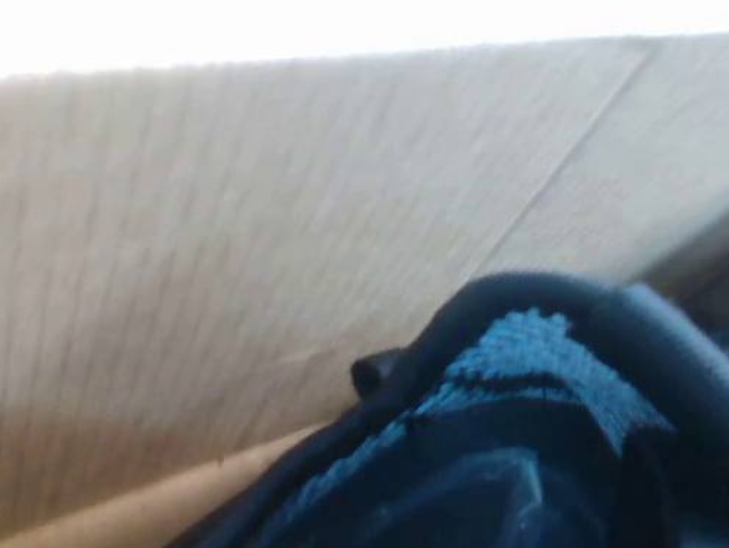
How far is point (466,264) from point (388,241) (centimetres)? 3.0cm.
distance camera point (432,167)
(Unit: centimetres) 13.5cm.
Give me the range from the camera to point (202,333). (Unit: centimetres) 14.1cm.
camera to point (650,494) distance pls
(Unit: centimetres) 9.2cm.
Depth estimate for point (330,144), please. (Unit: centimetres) 11.7cm.
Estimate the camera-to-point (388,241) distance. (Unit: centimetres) 14.7cm.
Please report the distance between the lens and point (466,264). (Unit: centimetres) 17.2cm.
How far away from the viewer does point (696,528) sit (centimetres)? 8.2cm.
